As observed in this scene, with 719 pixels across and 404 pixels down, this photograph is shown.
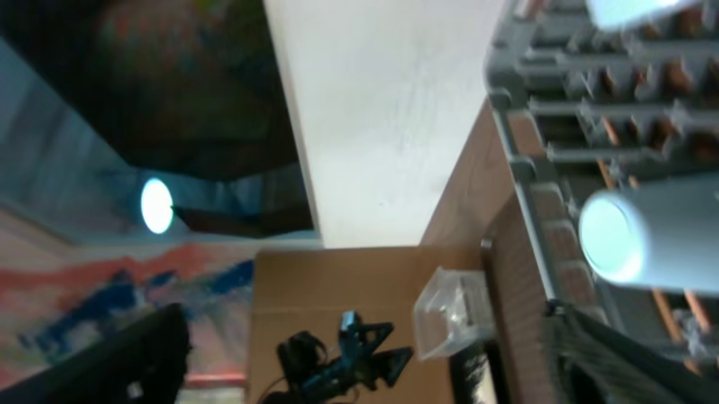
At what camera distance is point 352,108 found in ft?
2.29

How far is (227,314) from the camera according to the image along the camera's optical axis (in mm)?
1299

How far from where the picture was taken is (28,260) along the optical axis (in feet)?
4.66

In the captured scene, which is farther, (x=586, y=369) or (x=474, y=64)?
(x=474, y=64)

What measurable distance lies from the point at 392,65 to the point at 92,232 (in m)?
1.36

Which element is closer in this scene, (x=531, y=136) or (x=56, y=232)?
(x=531, y=136)

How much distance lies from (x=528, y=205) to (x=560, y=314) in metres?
0.28

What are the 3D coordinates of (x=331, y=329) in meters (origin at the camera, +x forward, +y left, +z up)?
(1.243, 0.082, -0.441)

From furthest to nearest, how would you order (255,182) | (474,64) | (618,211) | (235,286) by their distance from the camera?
(235,286) → (255,182) → (474,64) → (618,211)

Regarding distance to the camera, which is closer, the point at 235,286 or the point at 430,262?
the point at 430,262

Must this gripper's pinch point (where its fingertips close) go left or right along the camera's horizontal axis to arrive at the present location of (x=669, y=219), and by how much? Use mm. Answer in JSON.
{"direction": "right", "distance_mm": 167}

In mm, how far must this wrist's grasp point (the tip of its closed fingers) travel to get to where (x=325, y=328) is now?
1224

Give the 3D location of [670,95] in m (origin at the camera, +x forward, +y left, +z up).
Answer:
(0.286, -0.249, 0.083)

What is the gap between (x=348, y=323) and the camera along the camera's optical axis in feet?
2.24

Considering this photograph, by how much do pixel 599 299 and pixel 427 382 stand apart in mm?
882

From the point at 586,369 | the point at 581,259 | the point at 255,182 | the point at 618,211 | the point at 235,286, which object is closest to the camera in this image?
the point at 586,369

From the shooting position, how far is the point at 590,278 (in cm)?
30.3

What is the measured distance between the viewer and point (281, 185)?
40.25 inches

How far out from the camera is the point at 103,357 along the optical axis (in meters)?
0.07

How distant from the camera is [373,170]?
0.89 meters

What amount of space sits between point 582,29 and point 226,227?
120.0cm

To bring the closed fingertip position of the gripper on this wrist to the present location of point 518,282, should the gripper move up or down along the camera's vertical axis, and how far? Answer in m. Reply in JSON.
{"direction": "down", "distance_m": 0.093}

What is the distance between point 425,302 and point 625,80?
0.67 meters

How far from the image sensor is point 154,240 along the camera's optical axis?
1438 mm

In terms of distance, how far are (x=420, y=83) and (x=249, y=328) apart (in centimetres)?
102.9

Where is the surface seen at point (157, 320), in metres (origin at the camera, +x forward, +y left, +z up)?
(0.083, 0.046, -0.028)

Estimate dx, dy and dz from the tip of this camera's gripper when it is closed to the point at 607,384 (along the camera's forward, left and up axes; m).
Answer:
(-0.023, -0.050, -0.002)
